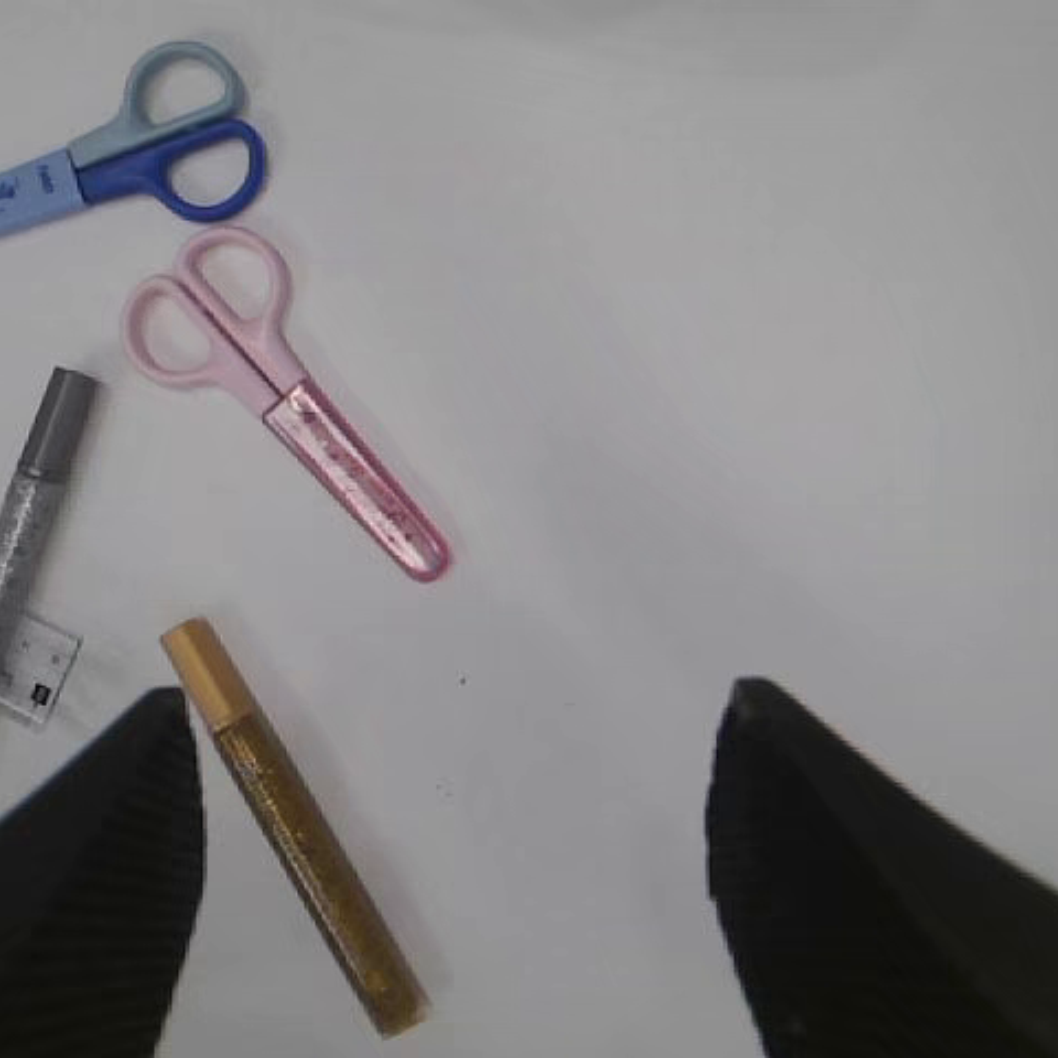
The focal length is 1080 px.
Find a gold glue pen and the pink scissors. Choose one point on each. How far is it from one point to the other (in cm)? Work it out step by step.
Gold glue pen: pixel (305, 843), depth ~ 30.3 cm
Pink scissors: pixel (250, 362), depth ~ 31.9 cm
Gap across the image ~ 13.7 cm
Depth gap = 31.9 - 30.3 = 1.6 cm
Distance = sqrt(gap across the image**2 + depth gap**2) = sqrt(13.7**2 + 1.6**2) = 13.8 cm
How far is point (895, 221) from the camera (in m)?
0.306
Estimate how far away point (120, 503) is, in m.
0.324
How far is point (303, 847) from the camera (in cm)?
30.3
